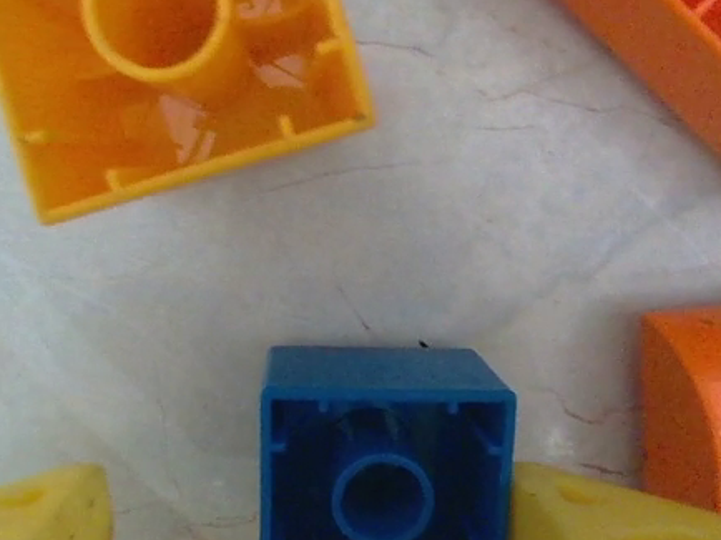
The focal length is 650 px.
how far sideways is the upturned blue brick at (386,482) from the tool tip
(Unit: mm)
Roughly 12 mm to the right for the upturned blue brick at (386,482).
